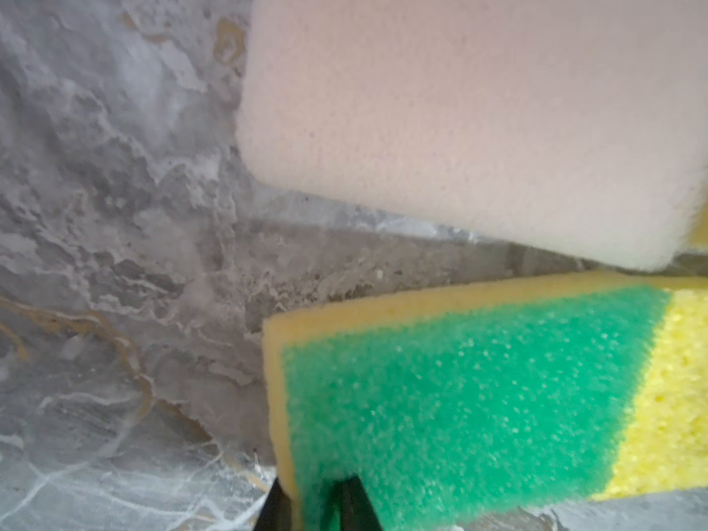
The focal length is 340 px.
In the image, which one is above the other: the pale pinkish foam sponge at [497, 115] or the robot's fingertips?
The pale pinkish foam sponge at [497, 115] appears above the robot's fingertips in the image.
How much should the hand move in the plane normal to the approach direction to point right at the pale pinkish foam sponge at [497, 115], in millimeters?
Go 39 millimeters to the right and 87 millimeters up.
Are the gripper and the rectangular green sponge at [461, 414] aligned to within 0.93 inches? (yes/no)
No.
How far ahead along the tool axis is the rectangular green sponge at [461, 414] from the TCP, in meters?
0.010 meters ahead.
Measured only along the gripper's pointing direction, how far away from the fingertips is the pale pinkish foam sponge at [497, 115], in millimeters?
Around 20 millimeters to go.
